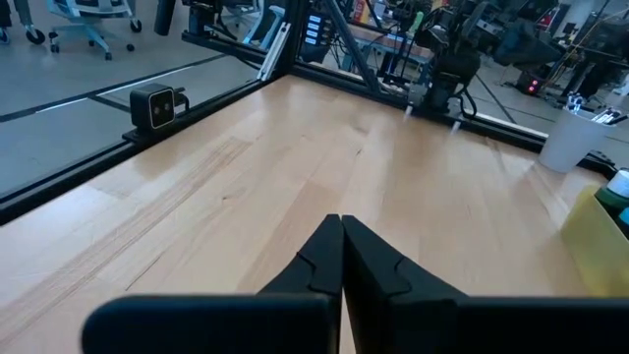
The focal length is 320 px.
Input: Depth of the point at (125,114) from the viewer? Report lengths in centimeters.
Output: 201.6 cm.
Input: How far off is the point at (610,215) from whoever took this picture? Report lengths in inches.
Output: 14.6 in.
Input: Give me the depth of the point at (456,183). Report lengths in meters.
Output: 0.475 m.
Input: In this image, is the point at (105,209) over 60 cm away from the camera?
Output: No.
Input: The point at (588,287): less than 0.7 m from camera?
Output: Yes.
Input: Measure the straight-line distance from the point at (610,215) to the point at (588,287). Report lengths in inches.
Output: 3.9 in.
